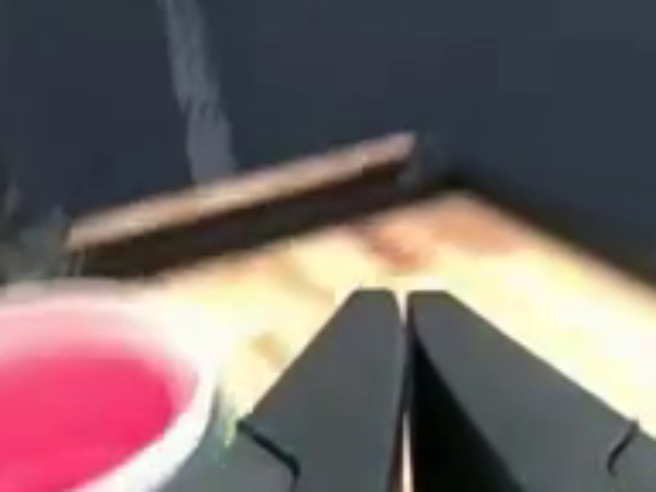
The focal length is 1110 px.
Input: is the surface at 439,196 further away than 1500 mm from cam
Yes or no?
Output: no
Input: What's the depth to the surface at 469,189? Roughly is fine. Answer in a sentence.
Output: The depth is 824 mm.
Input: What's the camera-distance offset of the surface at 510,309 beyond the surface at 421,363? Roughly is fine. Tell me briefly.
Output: by 536 mm
